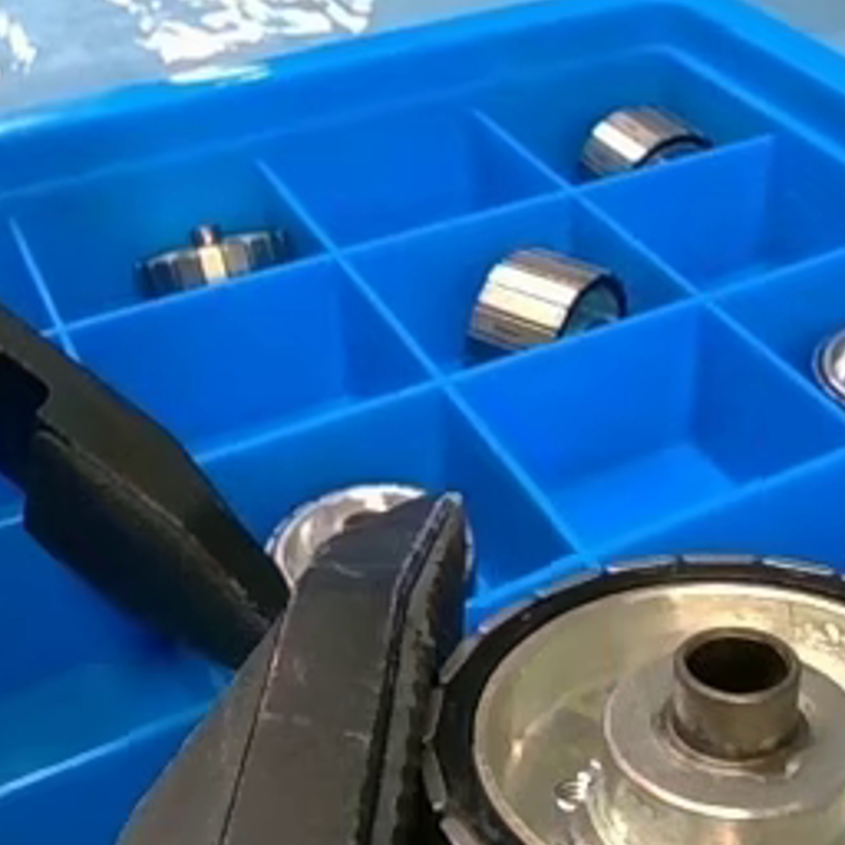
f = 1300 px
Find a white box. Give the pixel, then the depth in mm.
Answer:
White box not found.
Give a pixel on a ribbed cylinder, and its distance along the optical axis in mm.
Answer:
(542,302), 247 mm
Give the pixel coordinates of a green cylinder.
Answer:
Not in frame.
